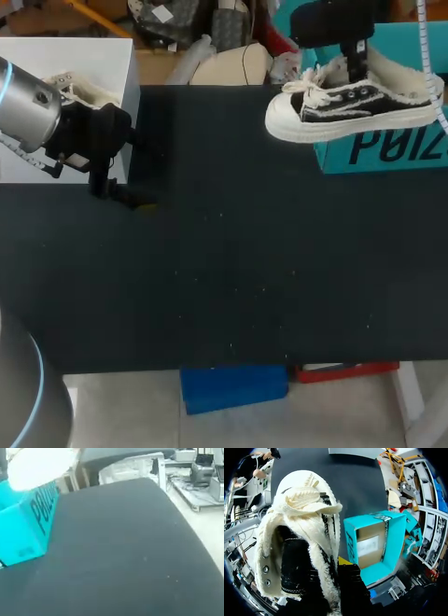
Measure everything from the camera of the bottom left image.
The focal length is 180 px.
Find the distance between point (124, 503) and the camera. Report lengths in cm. ~59.5 cm
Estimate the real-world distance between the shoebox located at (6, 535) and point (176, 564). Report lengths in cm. ~39.4 cm
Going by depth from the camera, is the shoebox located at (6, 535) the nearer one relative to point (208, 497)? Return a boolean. true
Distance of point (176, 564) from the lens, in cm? ~35.4 cm
